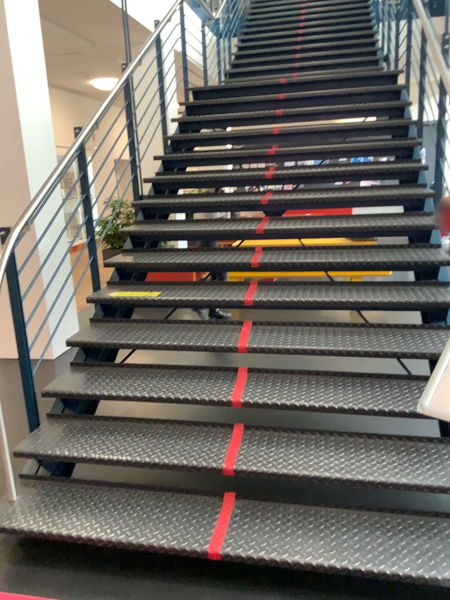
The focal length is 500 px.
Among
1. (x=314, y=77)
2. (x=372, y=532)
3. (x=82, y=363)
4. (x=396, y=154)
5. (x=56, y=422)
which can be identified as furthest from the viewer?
(x=314, y=77)

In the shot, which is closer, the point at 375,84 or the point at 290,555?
the point at 290,555

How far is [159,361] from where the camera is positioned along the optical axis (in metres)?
2.77

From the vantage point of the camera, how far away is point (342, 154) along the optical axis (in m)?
3.98

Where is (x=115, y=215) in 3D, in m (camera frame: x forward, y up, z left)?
(3.57, 0.56, 0.78)

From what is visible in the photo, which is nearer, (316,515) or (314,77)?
(316,515)

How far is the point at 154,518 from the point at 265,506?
461 millimetres

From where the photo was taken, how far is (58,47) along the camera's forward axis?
4410 mm

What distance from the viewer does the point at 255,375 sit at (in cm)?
256

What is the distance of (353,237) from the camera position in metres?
3.18

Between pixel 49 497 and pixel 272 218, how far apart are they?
2180mm

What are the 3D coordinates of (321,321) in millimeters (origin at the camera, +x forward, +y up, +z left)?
(2750, -153, -537)

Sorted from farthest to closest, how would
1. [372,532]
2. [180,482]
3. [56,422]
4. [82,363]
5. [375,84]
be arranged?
[375,84] > [82,363] > [56,422] > [180,482] > [372,532]

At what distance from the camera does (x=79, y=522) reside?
2047 millimetres

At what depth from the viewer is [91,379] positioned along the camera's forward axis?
8.73ft

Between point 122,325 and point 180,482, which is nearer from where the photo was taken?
point 180,482

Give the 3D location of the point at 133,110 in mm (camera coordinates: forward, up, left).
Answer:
(3811, 1406, 694)

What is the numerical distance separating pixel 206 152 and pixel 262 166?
1.76ft

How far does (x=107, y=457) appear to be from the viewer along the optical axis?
2260mm

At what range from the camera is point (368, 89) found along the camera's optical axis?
177 inches

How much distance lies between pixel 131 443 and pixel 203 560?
0.60 meters

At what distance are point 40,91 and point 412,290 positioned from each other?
336cm

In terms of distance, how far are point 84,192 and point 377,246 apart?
1867 millimetres
